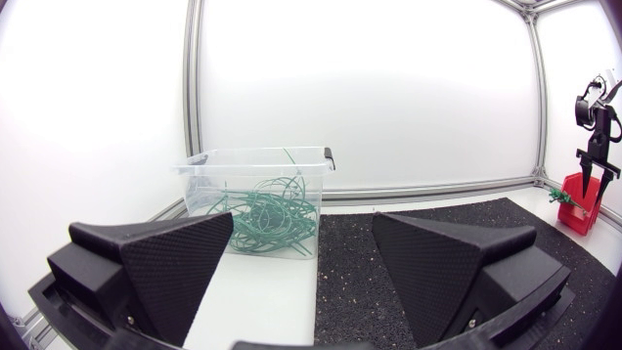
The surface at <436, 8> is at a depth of 47.9 cm.
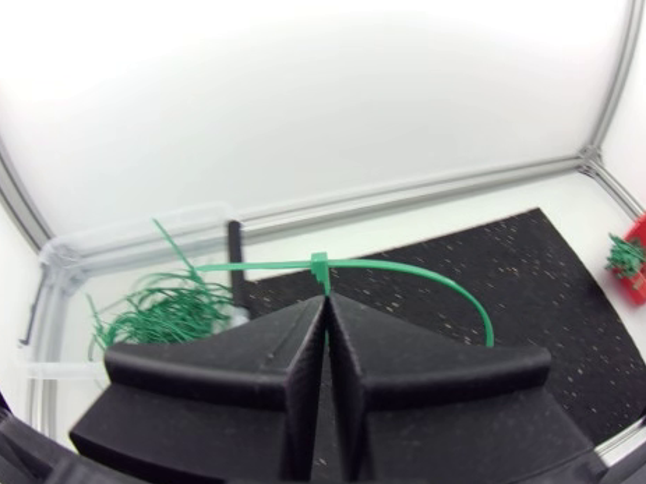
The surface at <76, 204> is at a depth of 41.2 cm.
